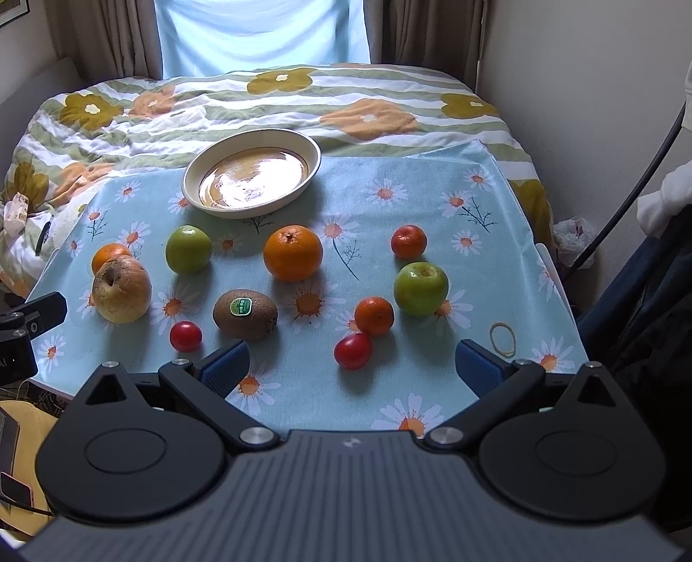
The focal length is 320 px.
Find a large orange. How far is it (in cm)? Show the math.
Position in the image: (294, 253)
Endpoints: (263, 253), (322, 253)
Size in pixels = 322 − 263 = 59 px
True size ≈ 6.0 cm
Depth = focal length × true size / size in pixels = 320 × 6.0 / 59 = 32.5 cm
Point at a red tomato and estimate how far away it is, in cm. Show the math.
Position in the image: (353, 352)
Endpoints: (340, 365), (368, 336)
Size in pixels = √((368 − 340)² + (365 − 336)²) = 40 px
True size ≈ 3.5 cm
Depth = focal length × true size / size in pixels = 320 × 3.5 / 40 = 28.0 cm
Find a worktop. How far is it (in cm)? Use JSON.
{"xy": [433, 193], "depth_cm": 42.6}
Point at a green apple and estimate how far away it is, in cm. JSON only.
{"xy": [188, 248], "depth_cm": 31.3}
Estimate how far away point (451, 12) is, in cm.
109.8
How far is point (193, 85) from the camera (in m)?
1.080
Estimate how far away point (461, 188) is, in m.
0.435
